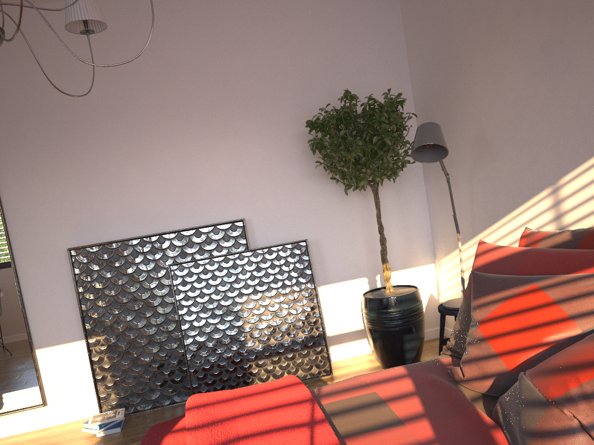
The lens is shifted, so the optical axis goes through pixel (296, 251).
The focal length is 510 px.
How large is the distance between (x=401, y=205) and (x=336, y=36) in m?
1.39

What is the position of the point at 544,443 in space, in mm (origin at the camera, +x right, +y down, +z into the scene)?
(613, 477, 1269)

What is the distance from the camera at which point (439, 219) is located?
4.01 m

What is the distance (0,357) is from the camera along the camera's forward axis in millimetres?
3591

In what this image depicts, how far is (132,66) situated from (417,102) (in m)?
2.15

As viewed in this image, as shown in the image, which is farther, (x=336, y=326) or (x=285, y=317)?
(x=336, y=326)

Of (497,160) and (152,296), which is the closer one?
(497,160)

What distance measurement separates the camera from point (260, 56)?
12.5 ft

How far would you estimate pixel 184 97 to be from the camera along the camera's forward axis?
147 inches

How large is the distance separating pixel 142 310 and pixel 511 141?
8.75 feet

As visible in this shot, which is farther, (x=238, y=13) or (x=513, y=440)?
(x=238, y=13)

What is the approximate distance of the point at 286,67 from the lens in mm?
3865

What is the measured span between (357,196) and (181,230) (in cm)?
138

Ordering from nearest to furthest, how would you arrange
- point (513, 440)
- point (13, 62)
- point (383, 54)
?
point (513, 440) < point (13, 62) < point (383, 54)

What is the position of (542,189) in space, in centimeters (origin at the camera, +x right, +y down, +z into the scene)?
(134, -33, 279)

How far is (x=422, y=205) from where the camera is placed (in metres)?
4.16

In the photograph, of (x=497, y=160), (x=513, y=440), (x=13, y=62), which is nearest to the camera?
(x=513, y=440)

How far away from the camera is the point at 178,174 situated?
3.76m

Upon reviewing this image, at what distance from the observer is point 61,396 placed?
12.1ft

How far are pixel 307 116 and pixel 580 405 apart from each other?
3.07 meters

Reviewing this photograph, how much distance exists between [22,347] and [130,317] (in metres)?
0.78

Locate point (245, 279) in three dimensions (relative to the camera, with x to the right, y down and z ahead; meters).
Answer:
(-0.38, 0.21, 3.73)

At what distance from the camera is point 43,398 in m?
3.65
